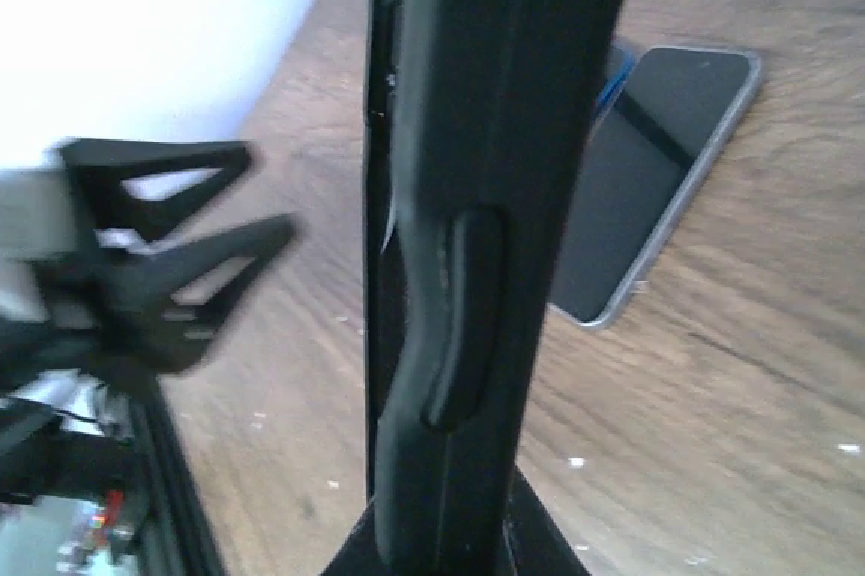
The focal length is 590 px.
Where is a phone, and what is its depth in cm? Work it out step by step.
Location: (682, 101)
Endpoints: (555, 305), (711, 49)
Size in the image = sqrt((711 - 555)^2 + (305 - 49)^2) = 300 px
Physical size: about 14.6 cm
Depth = focal length * physical size / size in the image = 590 * 14.6 / 300 = 28.7 cm
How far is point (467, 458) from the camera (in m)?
0.06
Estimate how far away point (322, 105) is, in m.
0.61
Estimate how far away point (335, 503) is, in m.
0.36
